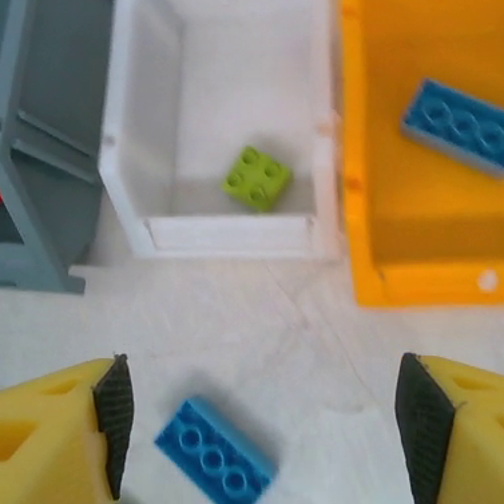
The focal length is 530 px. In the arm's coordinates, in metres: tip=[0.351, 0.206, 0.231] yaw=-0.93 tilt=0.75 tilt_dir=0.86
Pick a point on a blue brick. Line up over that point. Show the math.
Blue brick: pixel (202, 444)
Spot straight below the gripper: (340, 348)
Gap right in the picture ≈ -0.076 m
Gap up in the picture ≈ -0.050 m
Picture right, in the arm's axes = (cos(yaw), sin(yaw)) = (cos(-0.93), sin(-0.93)) = (0.598, -0.802)
Picture up, in the arm's axes = (-sin(yaw), cos(yaw)) = (0.802, 0.598)
Move = gap right * picture right + gap up * picture up = -0.076 * (0.598, -0.802) + (-0.050) * (0.802, 0.598) = (-0.086, 0.031) m
Target = tip + move = (0.351, 0.206) + (-0.086, 0.031) = (0.265, 0.237) m
Length of the move = sqrt((-0.086)^2 + 0.031^2) = 0.091 m
Lined up already (within 0.02 m)? 0.091 >= 0.02, so no
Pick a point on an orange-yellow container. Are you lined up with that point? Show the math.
Orange-yellow container: pixel (499, 18)
Spot straight below the gripper: (340, 348)
Gap right in the picture ≈ 0.101 m
Gap up in the picture ≈ 0.179 m
Picture right, in the arm's axes = (cos(yaw), sin(yaw)) = (cos(-0.93), sin(-0.93)) = (0.598, -0.802)
Picture up, in the arm's axes = (-sin(yaw), cos(yaw)) = (0.802, 0.598)
Move = gap right * picture right + gap up * picture up = 0.101 * (0.598, -0.802) + 0.179 * (0.802, 0.598) = (0.204, 0.026) m
Target = tip + move = (0.351, 0.206) + (0.204, 0.026) = (0.555, 0.232) m
Length of the move = sqrt(0.204^2 + 0.026^2) = 0.206 m
Lined up (within 0.02 m)? 0.206 >= 0.02, so no
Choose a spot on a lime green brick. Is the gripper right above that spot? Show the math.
Lime green brick: pixel (256, 181)
Spot straight below the gripper: (340, 348)
Gap right in the picture ≈ -0.043 m
Gap up in the picture ≈ 0.096 m
Picture right, in the arm's axes = (cos(yaw), sin(yaw)) = (cos(-0.93), sin(-0.93)) = (0.598, -0.802)
Picture up, in the arm's axes = (-sin(yaw), cos(yaw)) = (0.802, 0.598)
Move = gap right * picture right + gap up * picture up = -0.043 * (0.598, -0.802) + 0.096 * (0.802, 0.598) = (0.051, 0.092) m
Target = tip + move = (0.351, 0.206) + (0.051, 0.092) = (0.402, 0.298) m
Length of the move = sqrt(0.051^2 + 0.092^2) = 0.105 m
Lined up (within 0.02 m)? 0.105 >= 0.02, so no
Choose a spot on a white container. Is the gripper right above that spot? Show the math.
White container: pixel (221, 70)
Spot straight below the gripper: (340, 348)
Gap right in the picture ≈ -0.070 m
Gap up in the picture ≈ 0.181 m
Picture right, in the arm's axes = (cos(yaw), sin(yaw)) = (cos(-0.93), sin(-0.93)) = (0.598, -0.802)
Picture up, in the arm's axes = (-sin(yaw), cos(yaw)) = (0.802, 0.598)
Move = gap right * picture right + gap up * picture up = -0.070 * (0.598, -0.802) + 0.181 * (0.802, 0.598) = (0.103, 0.164) m
Target = tip + move = (0.351, 0.206) + (0.103, 0.164) = (0.454, 0.370) m
Length of the move = sqrt(0.103^2 + 0.164^2) = 0.194 m
Lined up (within 0.02 m)? 0.194 >= 0.02, so no
